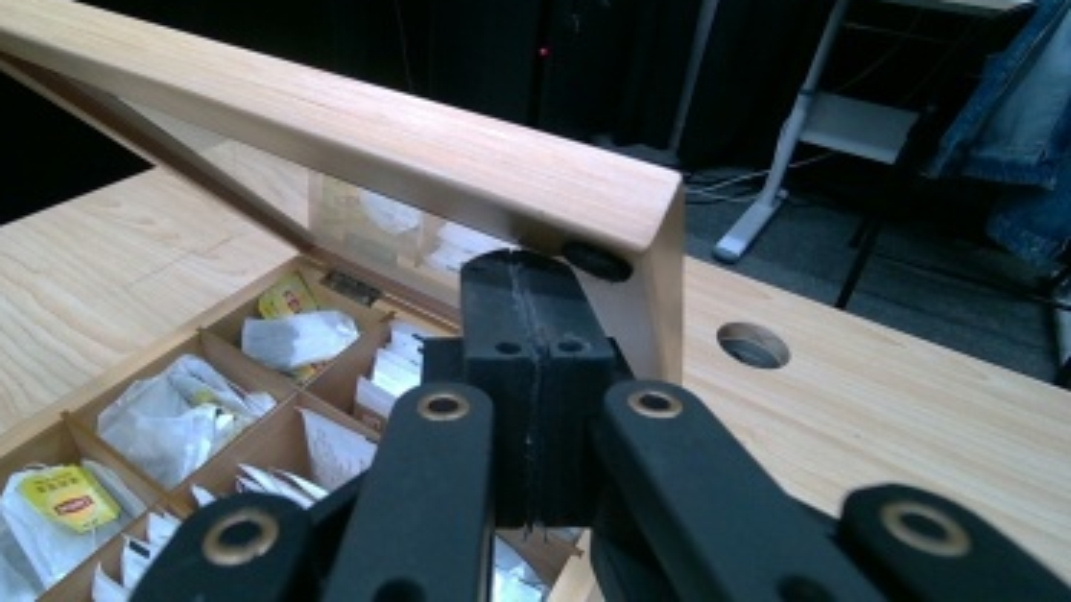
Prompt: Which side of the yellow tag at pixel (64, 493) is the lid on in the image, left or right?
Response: Right.

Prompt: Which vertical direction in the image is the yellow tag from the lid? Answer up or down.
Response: Down.

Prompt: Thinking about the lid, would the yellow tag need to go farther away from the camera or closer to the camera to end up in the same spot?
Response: Closer.

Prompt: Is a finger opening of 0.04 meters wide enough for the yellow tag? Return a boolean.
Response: True

